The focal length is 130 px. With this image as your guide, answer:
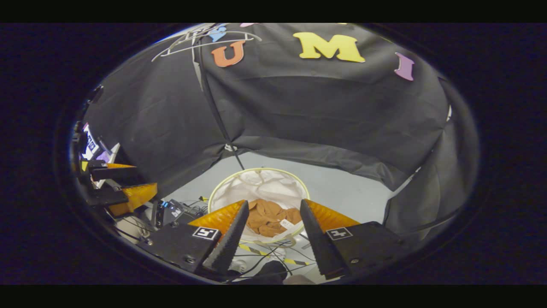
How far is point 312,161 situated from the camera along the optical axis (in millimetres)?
938

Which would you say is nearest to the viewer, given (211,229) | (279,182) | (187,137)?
(211,229)

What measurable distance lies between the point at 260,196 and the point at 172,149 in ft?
2.851

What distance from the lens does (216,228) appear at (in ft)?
0.284

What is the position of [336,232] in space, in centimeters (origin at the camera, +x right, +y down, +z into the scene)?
(4.6, 5.6, 7.2)

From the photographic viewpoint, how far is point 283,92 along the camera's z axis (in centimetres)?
62.9

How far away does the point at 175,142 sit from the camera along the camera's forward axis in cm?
77.9

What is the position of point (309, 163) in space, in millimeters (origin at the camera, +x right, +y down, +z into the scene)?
(269, -9, 951)

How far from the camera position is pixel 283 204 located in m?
0.605

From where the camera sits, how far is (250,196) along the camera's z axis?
607 mm

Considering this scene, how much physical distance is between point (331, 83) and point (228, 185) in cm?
76.2

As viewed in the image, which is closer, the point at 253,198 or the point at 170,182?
the point at 253,198

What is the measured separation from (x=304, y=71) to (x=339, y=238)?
0.748 m

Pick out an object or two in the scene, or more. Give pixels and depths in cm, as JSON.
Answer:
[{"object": "clothes", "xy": [267, 216], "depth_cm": 56.3}]

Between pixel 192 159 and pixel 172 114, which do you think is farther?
pixel 192 159

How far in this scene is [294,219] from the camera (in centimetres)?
53.1

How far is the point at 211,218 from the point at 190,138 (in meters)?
0.962

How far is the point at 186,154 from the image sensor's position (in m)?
0.896
